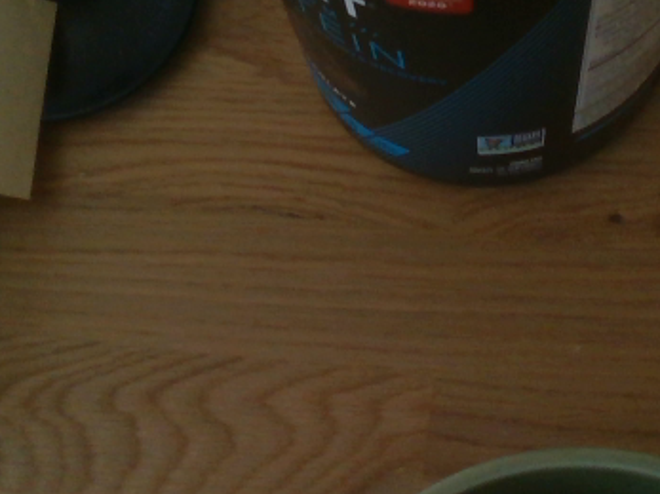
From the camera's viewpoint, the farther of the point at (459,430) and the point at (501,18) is the point at (459,430).
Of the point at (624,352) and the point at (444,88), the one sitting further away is the point at (624,352).
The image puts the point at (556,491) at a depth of 25.0cm.
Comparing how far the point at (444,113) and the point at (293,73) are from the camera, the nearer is the point at (444,113).
